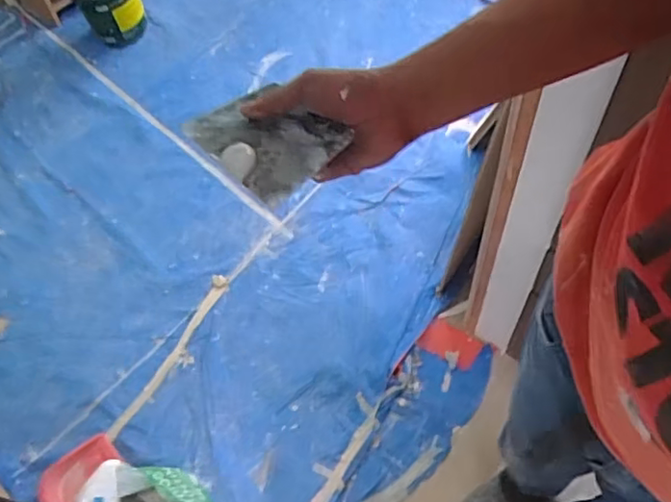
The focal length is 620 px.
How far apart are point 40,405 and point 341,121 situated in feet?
6.342

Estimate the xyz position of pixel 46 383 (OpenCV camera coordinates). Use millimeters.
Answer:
(-977, 447, 2083)

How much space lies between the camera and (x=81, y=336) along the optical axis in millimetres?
2140

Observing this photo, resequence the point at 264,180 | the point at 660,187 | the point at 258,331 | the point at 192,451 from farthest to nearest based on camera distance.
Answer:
the point at 258,331
the point at 192,451
the point at 264,180
the point at 660,187

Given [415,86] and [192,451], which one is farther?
[192,451]

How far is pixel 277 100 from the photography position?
0.489m

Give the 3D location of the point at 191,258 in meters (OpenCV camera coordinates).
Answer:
(-0.533, 0.026, 2.276)

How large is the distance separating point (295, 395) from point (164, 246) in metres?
0.768

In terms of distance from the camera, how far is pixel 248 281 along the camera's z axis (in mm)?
2205

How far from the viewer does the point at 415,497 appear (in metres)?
1.753

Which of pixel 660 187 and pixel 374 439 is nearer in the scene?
pixel 660 187

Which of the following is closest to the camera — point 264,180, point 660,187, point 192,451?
point 660,187

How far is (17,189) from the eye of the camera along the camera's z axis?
8.073ft

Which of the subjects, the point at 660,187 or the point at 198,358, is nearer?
the point at 660,187

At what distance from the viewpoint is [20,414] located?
200.5cm

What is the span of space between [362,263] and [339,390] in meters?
0.482

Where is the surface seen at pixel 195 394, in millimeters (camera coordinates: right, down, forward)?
(-456, 469, 2017)

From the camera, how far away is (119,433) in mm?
1971

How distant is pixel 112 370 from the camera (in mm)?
2092

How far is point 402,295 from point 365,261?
18.6 cm

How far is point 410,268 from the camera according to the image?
2.210 metres

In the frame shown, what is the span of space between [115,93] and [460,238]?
1626mm

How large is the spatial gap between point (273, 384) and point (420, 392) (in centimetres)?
47.3
